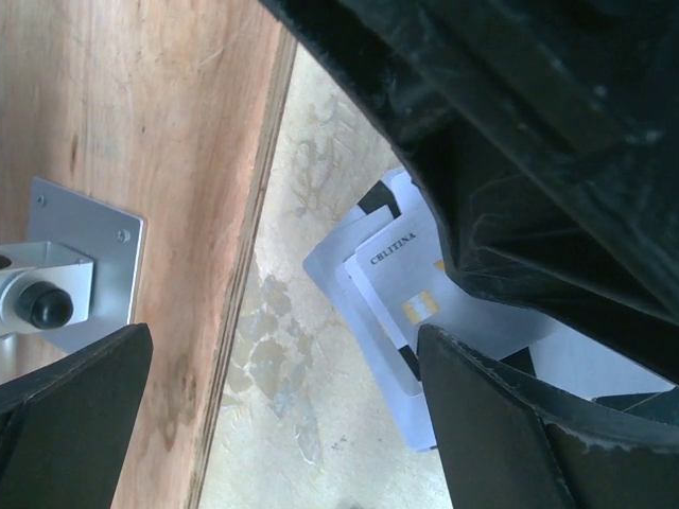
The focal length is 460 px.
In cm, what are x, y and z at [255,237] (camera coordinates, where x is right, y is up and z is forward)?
(-4.1, 0.8, 21.6)

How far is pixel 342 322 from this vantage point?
203mm

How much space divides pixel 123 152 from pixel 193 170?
0.164 feet

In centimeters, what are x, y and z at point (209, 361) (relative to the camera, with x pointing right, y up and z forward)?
(-6.5, -5.3, 22.2)

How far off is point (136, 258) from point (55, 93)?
114 mm

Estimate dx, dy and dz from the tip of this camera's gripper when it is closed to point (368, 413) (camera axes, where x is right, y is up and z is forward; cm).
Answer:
(3.1, -4.5, 5.5)

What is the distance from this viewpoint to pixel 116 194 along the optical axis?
0.781 ft

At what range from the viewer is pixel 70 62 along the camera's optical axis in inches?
9.59

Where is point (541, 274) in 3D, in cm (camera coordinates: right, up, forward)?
(4.1, -0.4, 9.6)

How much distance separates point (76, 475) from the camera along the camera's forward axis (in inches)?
3.69

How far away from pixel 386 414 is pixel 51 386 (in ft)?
0.469

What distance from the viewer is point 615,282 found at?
0.068 m

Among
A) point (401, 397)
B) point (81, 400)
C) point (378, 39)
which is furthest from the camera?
point (401, 397)

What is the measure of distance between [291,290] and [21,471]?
143 mm

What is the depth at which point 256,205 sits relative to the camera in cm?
20.9

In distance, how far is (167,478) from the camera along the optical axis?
0.245 m

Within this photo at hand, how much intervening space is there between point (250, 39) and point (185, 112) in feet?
0.155

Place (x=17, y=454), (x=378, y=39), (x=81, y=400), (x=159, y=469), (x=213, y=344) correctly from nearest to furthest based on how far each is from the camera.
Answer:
1. (x=378, y=39)
2. (x=17, y=454)
3. (x=81, y=400)
4. (x=213, y=344)
5. (x=159, y=469)

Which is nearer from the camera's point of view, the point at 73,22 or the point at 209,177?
the point at 209,177

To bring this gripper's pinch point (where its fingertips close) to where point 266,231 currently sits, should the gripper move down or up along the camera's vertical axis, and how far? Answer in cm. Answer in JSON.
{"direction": "up", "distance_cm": 3.6}

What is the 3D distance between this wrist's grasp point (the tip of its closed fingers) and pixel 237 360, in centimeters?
9.5

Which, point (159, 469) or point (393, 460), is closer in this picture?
point (393, 460)

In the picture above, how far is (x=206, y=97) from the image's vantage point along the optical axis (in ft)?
0.677

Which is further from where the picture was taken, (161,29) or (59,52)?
(59,52)

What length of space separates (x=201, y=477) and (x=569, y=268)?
0.781ft

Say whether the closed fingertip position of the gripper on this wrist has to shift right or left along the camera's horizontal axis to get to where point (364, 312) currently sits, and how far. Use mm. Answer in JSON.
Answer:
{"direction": "right", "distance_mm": 28}

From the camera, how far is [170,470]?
0.243 m
